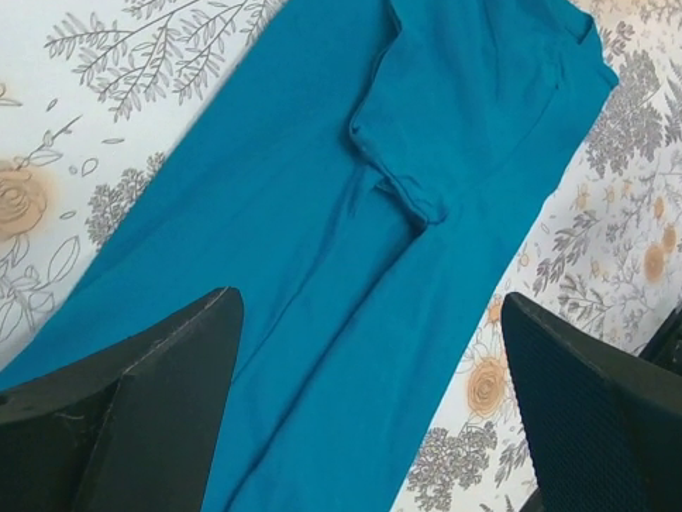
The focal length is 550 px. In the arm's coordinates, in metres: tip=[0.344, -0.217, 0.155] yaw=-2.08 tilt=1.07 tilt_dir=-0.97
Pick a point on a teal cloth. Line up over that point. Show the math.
Teal cloth: pixel (362, 181)
Where the gripper would land: (186, 279)
Error right in the picture ≈ 0.095 m
Error up in the picture ≈ 0.051 m
Picture right, in the arm's axes = (cos(yaw), sin(yaw)) = (cos(-2.08), sin(-2.08)) = (-0.487, -0.873)
Picture up, in the arm's axes = (-sin(yaw), cos(yaw)) = (0.873, -0.487)
Move = error right × picture right + error up × picture up = 0.095 × (-0.487, -0.873) + 0.051 × (0.873, -0.487) = (-0.002, -0.108) m
Goal = tip + move = (0.344, -0.217) + (-0.002, -0.108) = (0.342, -0.325) m
Distance to move = √((-0.002)² + (-0.108)²) = 0.108 m
Already lined up (within 0.02 m)? 0.108 ≥ 0.02, so no
